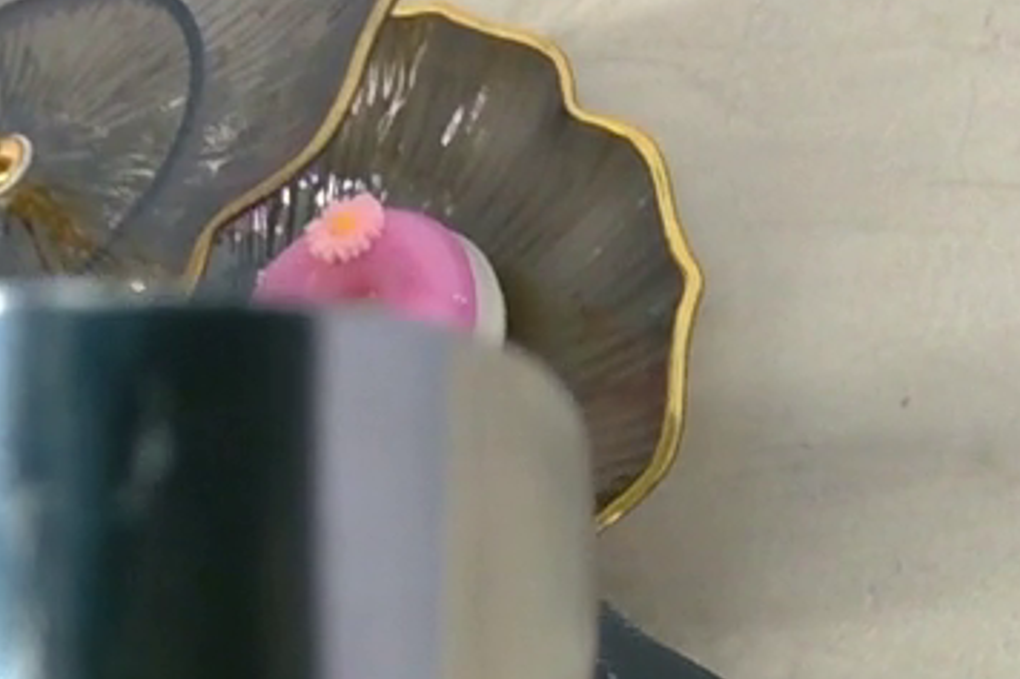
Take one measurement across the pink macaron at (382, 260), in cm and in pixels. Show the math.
Physical size ≈ 5.3 cm
Edges: (290, 244), (496, 281)
Apparent size = √((496 - 290)² + (281 - 244)²) = 209 px
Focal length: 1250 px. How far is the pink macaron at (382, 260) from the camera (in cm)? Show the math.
Distance from the camera = focal length × physical size / apparent size = 1250 × 5.3 / 209 = 31.7 cm
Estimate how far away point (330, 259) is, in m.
0.30
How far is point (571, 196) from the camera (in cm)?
29.9
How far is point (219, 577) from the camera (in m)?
0.07
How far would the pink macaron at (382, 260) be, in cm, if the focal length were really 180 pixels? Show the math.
Distance from the camera = focal length × physical size / apparent size = 180 × 5.3 / 209 = 4.6 cm
